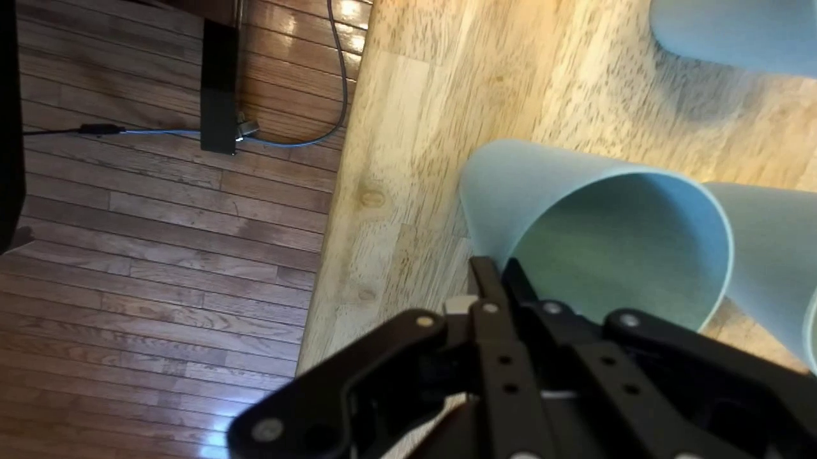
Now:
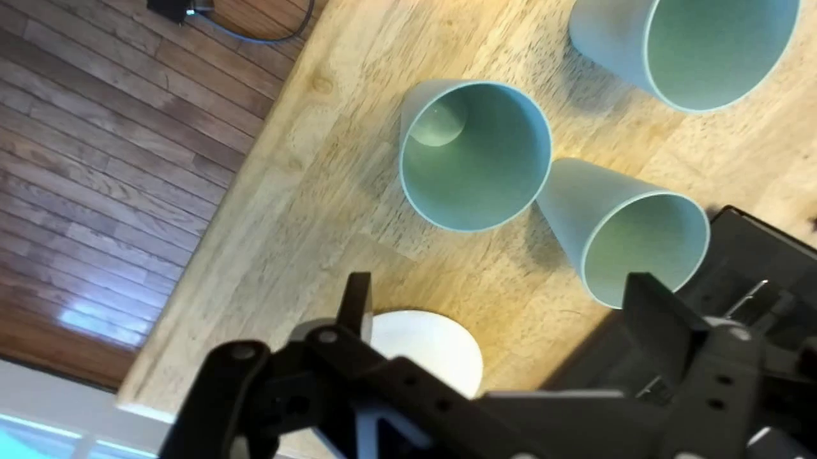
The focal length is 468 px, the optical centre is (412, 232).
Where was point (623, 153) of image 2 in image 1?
[773, 154]
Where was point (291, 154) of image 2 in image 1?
[359, 285]
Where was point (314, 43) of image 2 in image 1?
[349, 156]
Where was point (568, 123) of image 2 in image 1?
[687, 143]
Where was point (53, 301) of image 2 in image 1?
[189, 441]
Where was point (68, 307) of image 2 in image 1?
[204, 443]
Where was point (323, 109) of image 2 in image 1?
[381, 225]
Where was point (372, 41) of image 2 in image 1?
[414, 132]
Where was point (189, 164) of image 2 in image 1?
[274, 278]
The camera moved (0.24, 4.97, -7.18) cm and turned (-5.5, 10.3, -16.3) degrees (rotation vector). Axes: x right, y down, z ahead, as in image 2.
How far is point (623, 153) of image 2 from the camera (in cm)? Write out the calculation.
Match in image 1: (773, 154)
Lens distortion: small
With the camera's turn undone = (773, 154) rotated by (5.5, -10.3, 16.3) degrees = (670, 203)
Shift in y = 203 - 153 = 50 px
Pixels from centre = 203 - 232 = -29 px
Depth = (focal length * move down - pixels from centre * move ahead) / shift = (468 * 4.97 - (-29) * (-7.18)) / 50 = (2325.96 - 208.22) / 50 = 2117.74 / 50 = 42.4 cm
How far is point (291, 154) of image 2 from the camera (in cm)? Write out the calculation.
Match in image 1: (359, 285)
Lens distortion: small
With the camera's turn undone = (359, 285) rotated by (5.5, -10.3, 16.3) degrees = (266, 212)
Shift in y = 212 - 154 = 58 px
Pixels from centre = 212 - 232 = -20 px
Depth = (focal length * move down - pixels from centre * move ahead) / shift = (468 * 4.97 - (-20) * (-7.18)) / 58 = (2325.96 - 143.6) / 58 = 2182.36 / 58 = 37.6 cm
